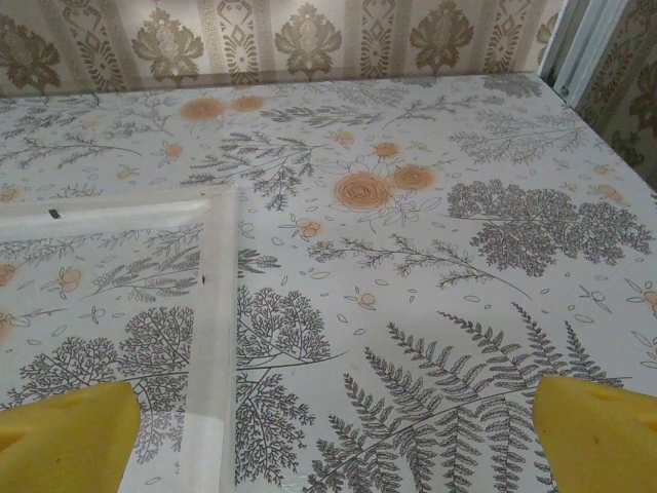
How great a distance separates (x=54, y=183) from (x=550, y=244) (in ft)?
1.151

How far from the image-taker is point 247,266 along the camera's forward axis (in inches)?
9.52

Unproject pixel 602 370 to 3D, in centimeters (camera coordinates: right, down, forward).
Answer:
(13.5, 6.2, 19.8)

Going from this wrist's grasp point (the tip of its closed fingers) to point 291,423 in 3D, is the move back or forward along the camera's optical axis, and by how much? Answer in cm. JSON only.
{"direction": "forward", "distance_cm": 8.7}

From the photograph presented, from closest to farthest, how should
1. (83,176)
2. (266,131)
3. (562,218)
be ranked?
(562,218), (83,176), (266,131)

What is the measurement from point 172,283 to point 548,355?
20.8cm

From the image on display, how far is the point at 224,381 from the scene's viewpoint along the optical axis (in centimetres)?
19.3

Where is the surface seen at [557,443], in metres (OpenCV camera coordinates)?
(0.049, 0.043, 0.086)

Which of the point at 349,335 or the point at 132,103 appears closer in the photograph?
the point at 349,335

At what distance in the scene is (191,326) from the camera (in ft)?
0.703

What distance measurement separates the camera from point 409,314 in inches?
8.64

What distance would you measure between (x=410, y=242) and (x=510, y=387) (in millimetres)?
102

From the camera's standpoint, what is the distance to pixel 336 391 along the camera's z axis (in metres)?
0.191

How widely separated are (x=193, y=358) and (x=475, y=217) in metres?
0.197

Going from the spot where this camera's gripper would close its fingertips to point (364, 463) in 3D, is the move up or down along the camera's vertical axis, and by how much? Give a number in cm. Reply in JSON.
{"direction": "down", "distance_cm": 5.7}

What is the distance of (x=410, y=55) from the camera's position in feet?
1.426

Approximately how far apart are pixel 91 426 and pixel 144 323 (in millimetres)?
148

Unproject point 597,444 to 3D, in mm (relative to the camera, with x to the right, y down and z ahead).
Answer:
(49, 37, 73)

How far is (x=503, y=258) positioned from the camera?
247 mm

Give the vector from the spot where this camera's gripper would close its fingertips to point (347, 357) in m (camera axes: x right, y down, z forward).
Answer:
(0.007, 0.021, 0.109)

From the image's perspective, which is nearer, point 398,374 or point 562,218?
point 398,374

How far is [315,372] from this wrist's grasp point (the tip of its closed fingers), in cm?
10.7

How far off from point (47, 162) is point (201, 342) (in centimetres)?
21.9

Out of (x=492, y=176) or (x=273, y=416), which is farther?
(x=492, y=176)

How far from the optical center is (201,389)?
19.0 cm

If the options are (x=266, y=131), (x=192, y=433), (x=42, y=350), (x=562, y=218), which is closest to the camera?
(x=192, y=433)

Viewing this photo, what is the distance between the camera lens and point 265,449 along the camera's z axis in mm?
173
